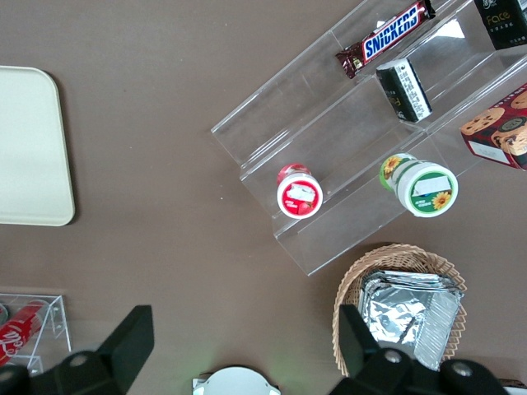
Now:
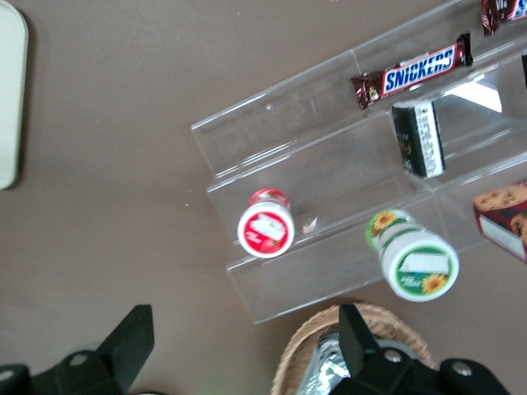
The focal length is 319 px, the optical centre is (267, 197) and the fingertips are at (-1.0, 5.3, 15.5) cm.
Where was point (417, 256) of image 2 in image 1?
[423, 181]
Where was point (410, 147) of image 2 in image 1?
[399, 100]
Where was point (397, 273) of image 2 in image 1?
[411, 199]
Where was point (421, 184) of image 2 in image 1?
[415, 127]
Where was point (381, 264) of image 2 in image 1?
[397, 196]
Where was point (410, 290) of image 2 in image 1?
[425, 209]
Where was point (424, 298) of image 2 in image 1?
[437, 212]
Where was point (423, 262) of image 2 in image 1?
[429, 184]
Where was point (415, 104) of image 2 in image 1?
[394, 63]
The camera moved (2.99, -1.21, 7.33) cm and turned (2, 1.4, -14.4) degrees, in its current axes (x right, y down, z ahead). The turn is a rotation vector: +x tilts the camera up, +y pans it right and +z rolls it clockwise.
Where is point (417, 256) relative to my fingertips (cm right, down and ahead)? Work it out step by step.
Same point in image 1: (423, 181)
Lens distortion: small
With the camera's turn undone = (423, 181) rotated by (-2, -1.4, 14.4) degrees = (411, 230)
Disparity in y = 230 − 256 = -26 px
Pixels from centre = 230 − 197 = 33 px
Depth = (focal length × move down − pixels from centre × move ahead) / disparity = (319 × (-1.21) − 33 × 7.33) / (-26) = (-385.99 − 241.89) / (-26) = -627.88 / (-26) = 24.1 cm
Right of the camera = (x − centre x) × depth / focal length = (417 − 267) × 24.1 / 319 = 11.3 cm
Down from the camera = (y − centre y) × depth / focal length = (256 − 197) × 24.1 / 319 = 4.5 cm
From the fingertips = (right, down, depth) − fingertips = (11.3, 4.5, 24.1) − (-1.0, 5.3, 15.5) = (12.3, -0.8, 8.6) cm
Would the fingertips close on that exact spot? no
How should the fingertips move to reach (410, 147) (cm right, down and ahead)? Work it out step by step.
Same point in image 1: (399, 100)
Lens distortion: small
With the camera's turn undone = (399, 100) rotated by (-2, -1.4, 14.4) degrees = (407, 147)
Disparity in x = 407 − 410 = -3 px, too small to triangulate
Depth ≈ 32.6 cm
Right of the camera ≈ 14.8 cm
Down from the camera ≈ -5.2 cm
From the fingertips = (right, down, depth) − fingertips = (14.8, -5.2, 32.6) − (-1.0, 5.3, 15.5) = (15.8, -10.5, 17.1) cm
Would the fingertips close on that exact spot? no
